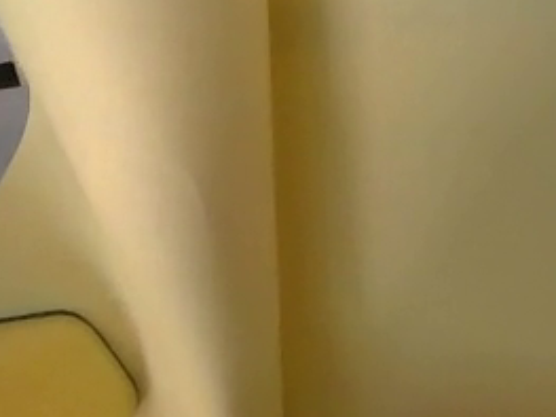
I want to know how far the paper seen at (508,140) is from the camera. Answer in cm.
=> 7cm
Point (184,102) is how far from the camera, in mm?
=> 91mm
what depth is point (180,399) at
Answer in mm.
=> 102mm
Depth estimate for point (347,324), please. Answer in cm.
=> 9cm
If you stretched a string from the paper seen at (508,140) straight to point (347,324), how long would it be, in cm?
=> 3cm
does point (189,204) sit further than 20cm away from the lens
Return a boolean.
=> false
